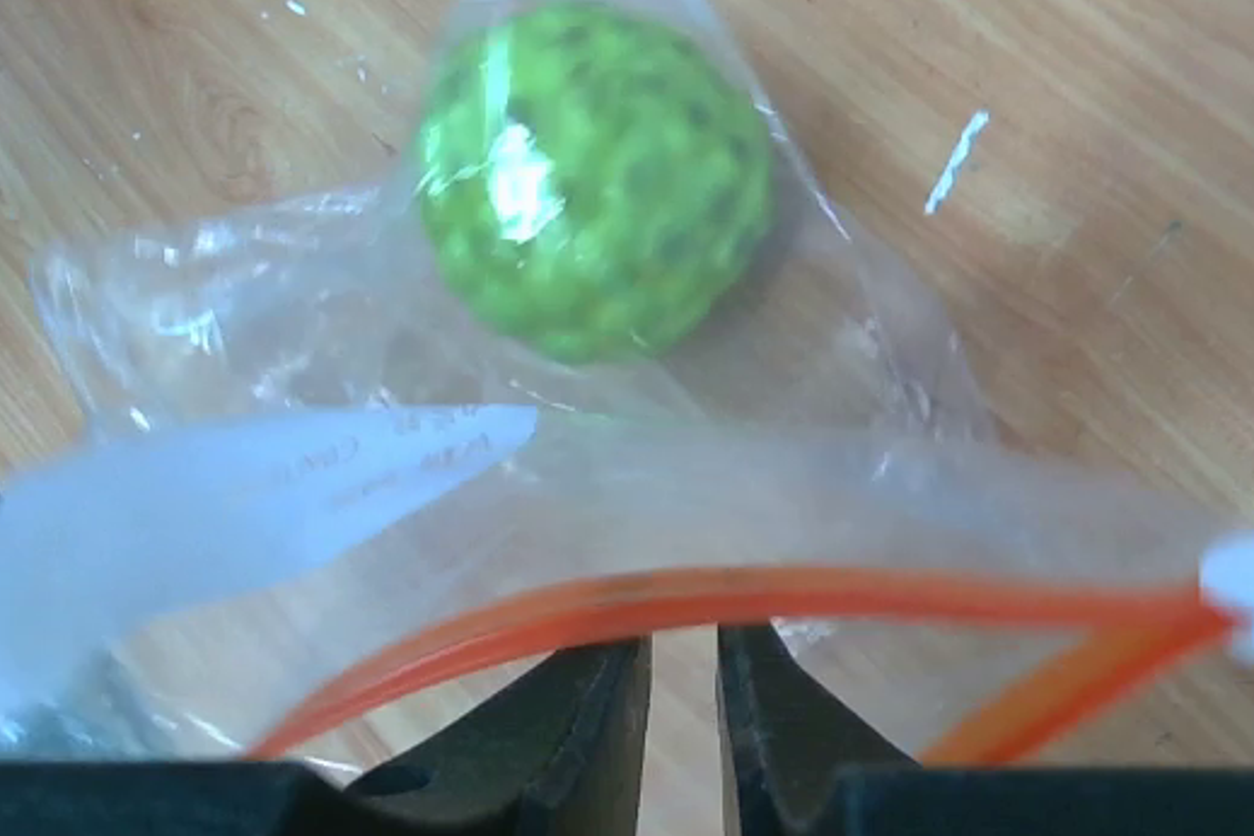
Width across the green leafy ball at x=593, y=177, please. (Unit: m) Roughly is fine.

approx. 0.07 m

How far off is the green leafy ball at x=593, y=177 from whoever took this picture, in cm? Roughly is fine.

approx. 18 cm

